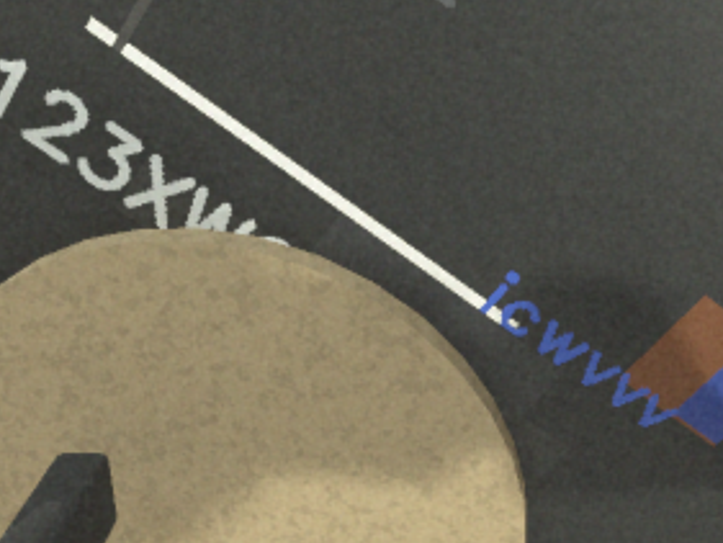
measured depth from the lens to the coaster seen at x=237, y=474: 15cm.
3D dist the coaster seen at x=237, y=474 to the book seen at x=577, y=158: 7cm.
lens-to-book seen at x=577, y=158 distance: 12cm.
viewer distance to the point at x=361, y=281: 13cm.
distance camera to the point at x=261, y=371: 14cm.
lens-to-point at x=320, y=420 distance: 14cm.
